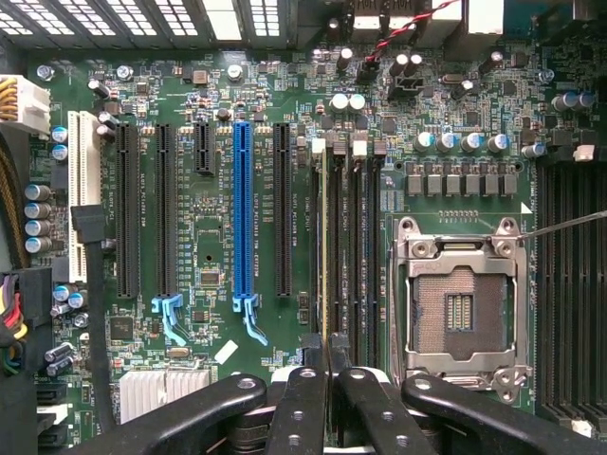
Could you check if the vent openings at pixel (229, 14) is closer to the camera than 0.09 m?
no
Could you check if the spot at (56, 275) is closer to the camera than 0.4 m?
yes
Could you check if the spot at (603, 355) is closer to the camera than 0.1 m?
no
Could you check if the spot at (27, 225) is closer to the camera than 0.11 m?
no
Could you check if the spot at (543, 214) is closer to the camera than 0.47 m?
yes
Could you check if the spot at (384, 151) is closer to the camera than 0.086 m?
no
